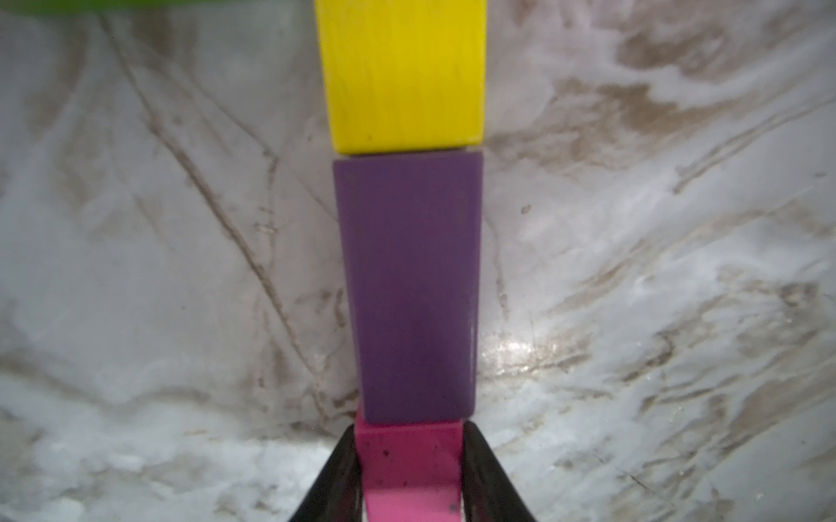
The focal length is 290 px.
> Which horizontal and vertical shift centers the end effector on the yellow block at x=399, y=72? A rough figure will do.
left by 0.00 m and up by 0.09 m
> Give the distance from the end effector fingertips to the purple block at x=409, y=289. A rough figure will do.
~0.06 m
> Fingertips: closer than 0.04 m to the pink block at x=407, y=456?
yep
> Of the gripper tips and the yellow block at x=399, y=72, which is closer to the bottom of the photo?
the gripper tips
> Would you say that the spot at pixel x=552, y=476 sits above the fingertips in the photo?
nope
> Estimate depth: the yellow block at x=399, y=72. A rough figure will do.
~0.05 m
